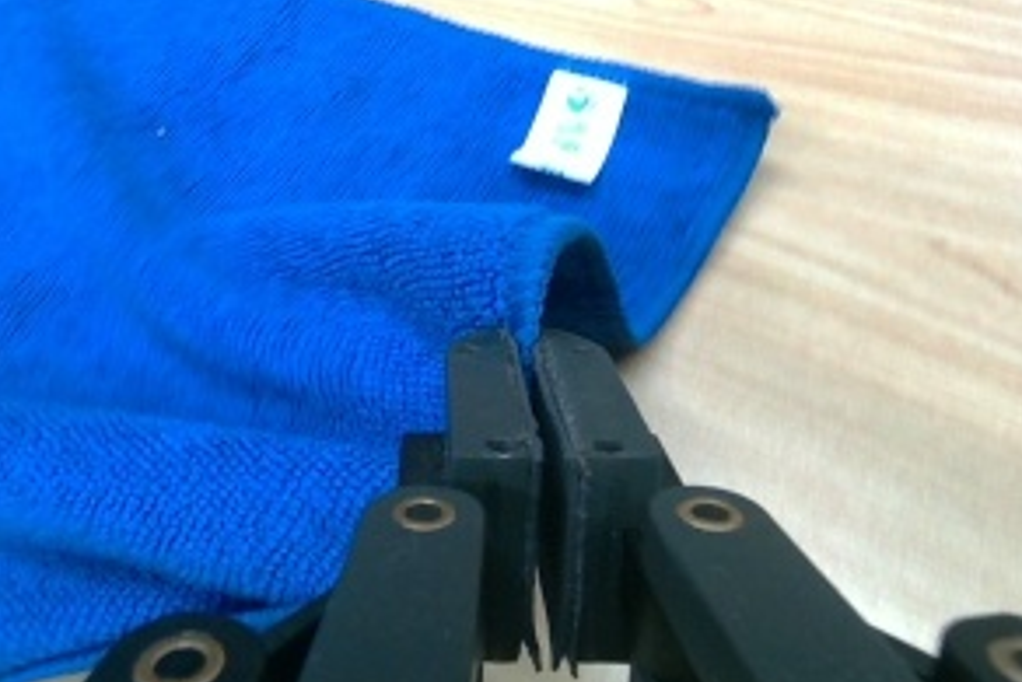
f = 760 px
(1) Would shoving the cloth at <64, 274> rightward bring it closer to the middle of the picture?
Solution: Yes
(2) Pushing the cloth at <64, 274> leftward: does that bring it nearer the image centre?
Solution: No
